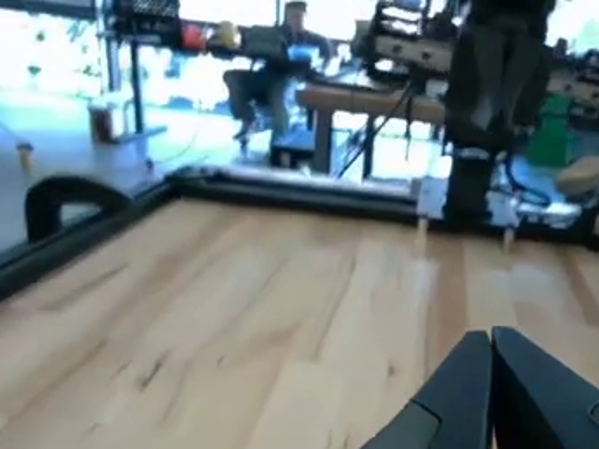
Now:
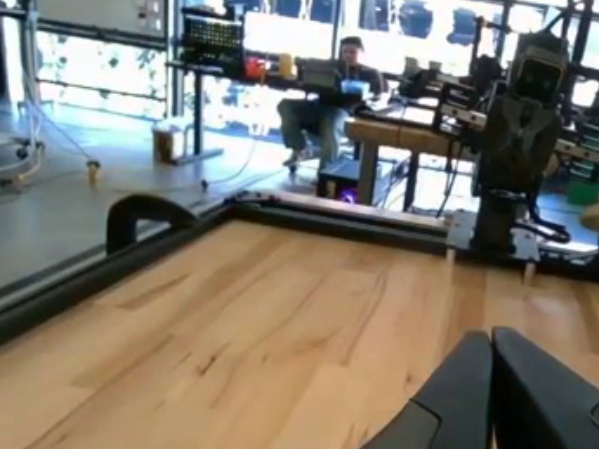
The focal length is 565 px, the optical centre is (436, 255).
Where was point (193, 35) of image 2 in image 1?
[124, 3]
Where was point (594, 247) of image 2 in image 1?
[575, 208]
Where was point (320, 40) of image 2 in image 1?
[263, 6]
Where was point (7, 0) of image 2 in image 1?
out of view
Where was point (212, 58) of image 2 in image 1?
[147, 27]
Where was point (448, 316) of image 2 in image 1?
[427, 294]
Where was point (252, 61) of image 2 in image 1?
[191, 30]
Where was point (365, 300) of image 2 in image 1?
[333, 282]
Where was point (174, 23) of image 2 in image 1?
out of view
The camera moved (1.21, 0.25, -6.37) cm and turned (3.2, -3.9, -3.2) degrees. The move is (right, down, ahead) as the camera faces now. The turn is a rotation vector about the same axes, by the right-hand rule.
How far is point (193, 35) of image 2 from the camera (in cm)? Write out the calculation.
Match in image 1: (124, 3)
Lens distortion: small
Without the rotation = (124, 3) rotated by (-3.2, 3.9, 3.2) degrees = (192, 33)
Parallax in y = 33 − 35 = -2 px, too small to triangulate
Estimated depth ≈ 391.5 cm
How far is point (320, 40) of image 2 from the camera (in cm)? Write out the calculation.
Match in image 1: (263, 6)
Lens distortion: small
Without the rotation = (263, 6) rotated by (-3.2, 3.9, 3.2) degrees = (320, 39)
Parallax in y = 39 − 40 = -1 px, too small to triangulate
Estimated depth ≈ 404.4 cm
